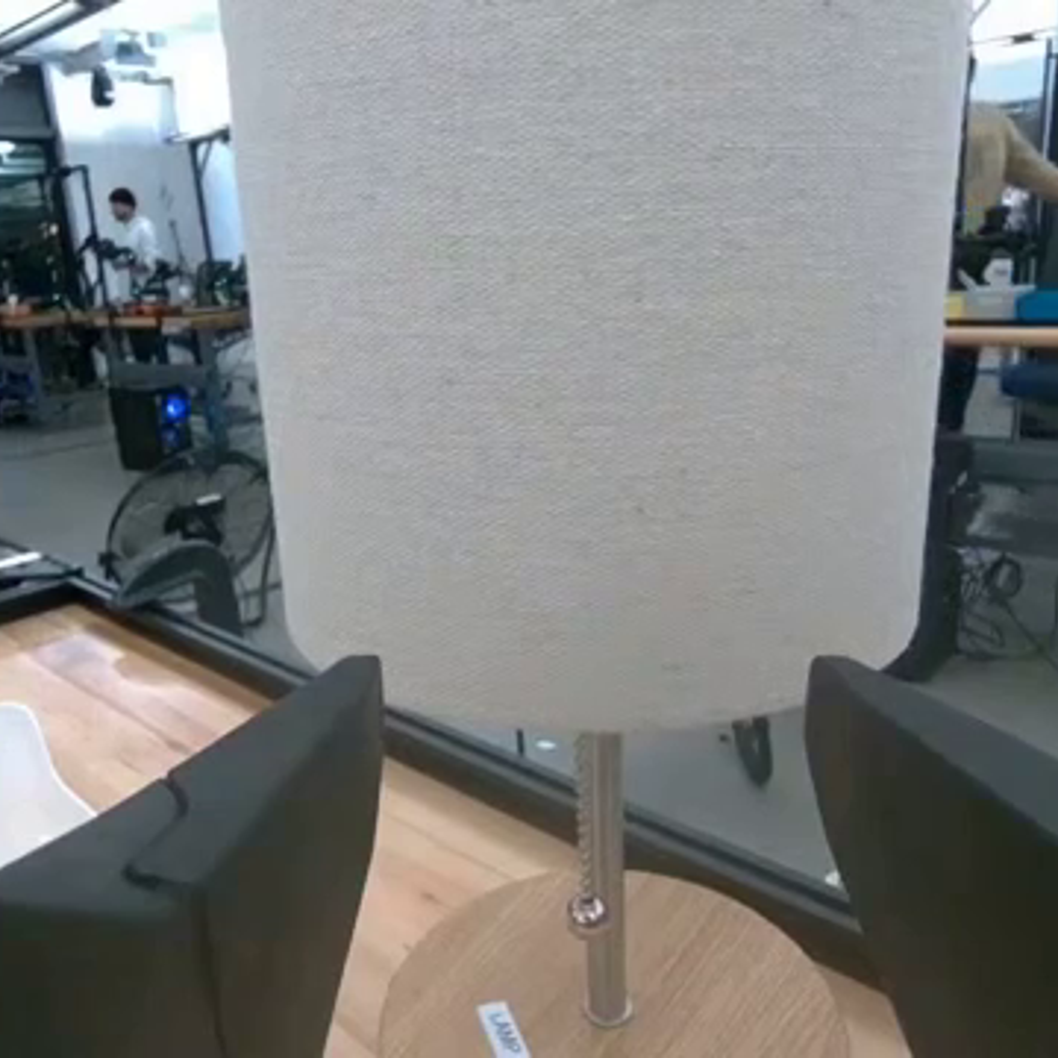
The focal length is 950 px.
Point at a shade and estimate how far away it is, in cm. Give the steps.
Location: (592, 351)
Edges: (260, 365), (936, 365)
Span in pixels = 936 − 260 = 676 px
True span ≈ 13.5 cm
Distance from the camera = focal length × true span / span in pixels = 950 × 13.5 / 676 = 19.0 cm
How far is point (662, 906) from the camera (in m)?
0.345
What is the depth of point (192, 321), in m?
4.136
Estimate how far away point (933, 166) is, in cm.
17.7
